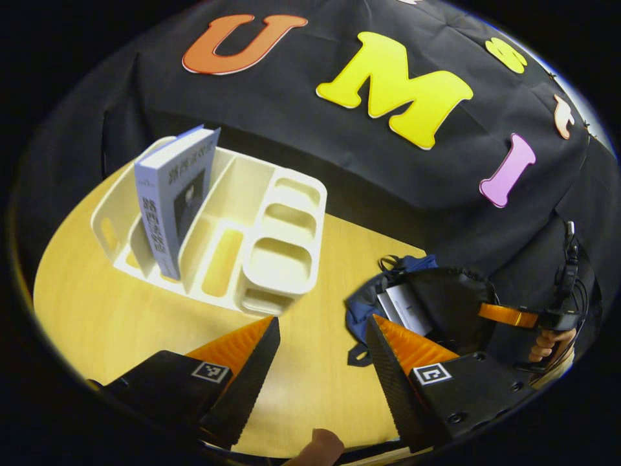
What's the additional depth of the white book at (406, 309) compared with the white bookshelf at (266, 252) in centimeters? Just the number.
12.1
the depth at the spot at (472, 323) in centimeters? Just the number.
25.2
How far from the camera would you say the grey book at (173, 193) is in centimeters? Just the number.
19.7
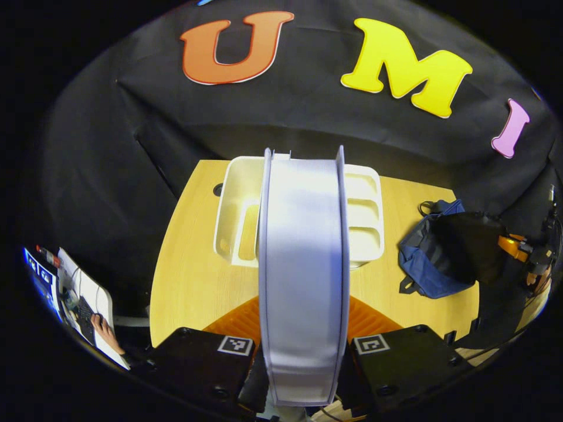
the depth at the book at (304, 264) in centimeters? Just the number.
9.2
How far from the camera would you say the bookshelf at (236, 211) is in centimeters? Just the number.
46.8
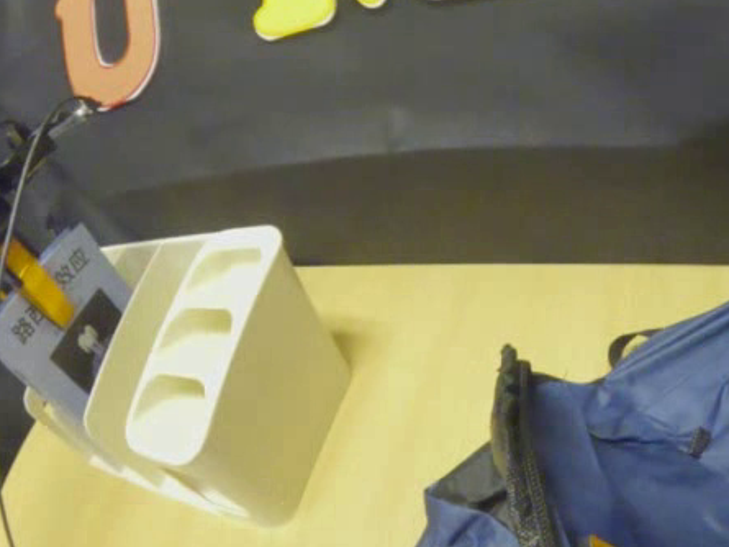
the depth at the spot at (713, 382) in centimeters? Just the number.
35.5
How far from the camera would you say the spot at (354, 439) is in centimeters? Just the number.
51.4
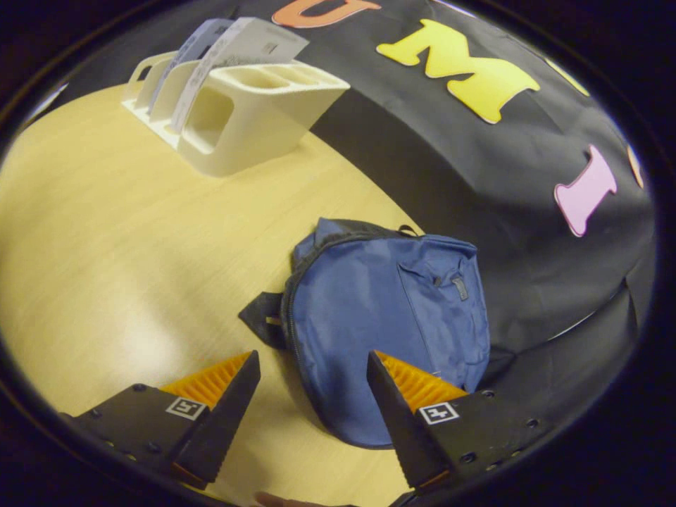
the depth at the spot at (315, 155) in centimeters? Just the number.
49.9
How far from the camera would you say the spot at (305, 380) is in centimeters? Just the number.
17.0
